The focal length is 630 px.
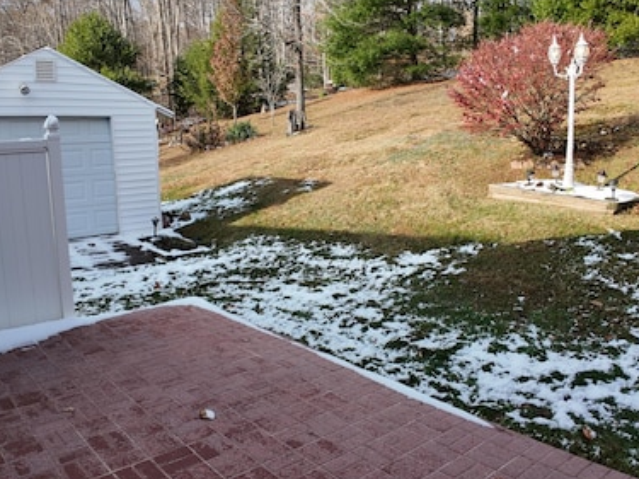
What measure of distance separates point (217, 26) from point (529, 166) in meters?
17.9

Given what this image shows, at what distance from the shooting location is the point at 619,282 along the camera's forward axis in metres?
5.82

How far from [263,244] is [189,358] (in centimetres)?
507

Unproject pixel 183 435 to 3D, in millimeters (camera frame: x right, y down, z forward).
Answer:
(-688, 990, 3183)

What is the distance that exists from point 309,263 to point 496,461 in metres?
5.14

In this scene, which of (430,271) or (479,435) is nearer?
(479,435)

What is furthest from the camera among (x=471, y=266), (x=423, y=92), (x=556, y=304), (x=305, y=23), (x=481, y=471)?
(x=305, y=23)

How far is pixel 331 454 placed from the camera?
3010 mm

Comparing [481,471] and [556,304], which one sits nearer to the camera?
[481,471]

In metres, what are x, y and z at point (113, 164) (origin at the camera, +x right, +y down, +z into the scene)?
(-3.50, -1.27, 10.69)

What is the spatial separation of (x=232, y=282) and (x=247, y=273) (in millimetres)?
412

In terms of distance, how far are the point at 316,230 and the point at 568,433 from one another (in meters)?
6.08

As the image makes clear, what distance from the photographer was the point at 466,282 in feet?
20.9

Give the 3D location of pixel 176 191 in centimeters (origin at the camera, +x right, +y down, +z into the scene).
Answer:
(-343, -115, 1511)

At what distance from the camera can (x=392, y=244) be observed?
320 inches

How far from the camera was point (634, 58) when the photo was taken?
1772 centimetres

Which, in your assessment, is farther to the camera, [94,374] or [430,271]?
[430,271]

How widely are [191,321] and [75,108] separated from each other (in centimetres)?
649

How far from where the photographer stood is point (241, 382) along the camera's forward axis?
3860 mm

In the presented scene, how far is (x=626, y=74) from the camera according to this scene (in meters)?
15.4

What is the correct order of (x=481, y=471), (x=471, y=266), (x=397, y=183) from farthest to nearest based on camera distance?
1. (x=397, y=183)
2. (x=471, y=266)
3. (x=481, y=471)

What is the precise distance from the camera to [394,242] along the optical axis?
8181 millimetres

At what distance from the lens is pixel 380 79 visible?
23619 mm
